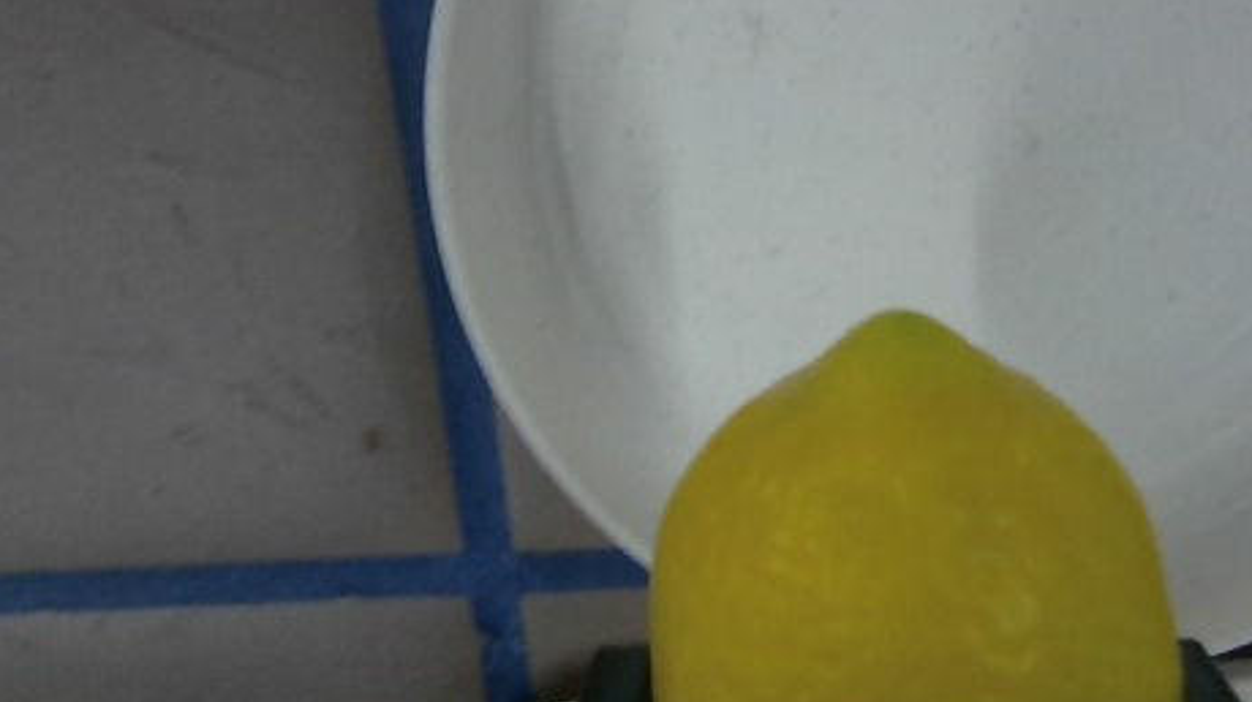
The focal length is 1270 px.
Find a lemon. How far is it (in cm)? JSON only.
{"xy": [915, 654], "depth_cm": 11.8}
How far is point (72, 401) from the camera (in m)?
0.236
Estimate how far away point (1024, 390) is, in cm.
14.4
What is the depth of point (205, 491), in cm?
24.4
